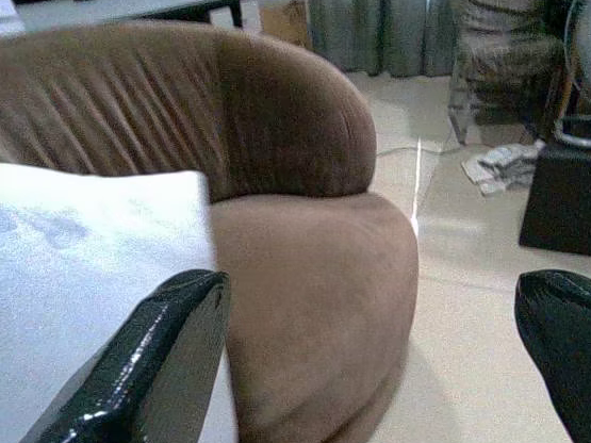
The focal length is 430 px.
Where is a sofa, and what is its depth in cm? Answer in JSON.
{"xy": [308, 275], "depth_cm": 65.8}
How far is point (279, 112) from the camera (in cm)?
85.5
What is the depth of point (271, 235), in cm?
75.0
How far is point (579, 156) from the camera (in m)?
1.084
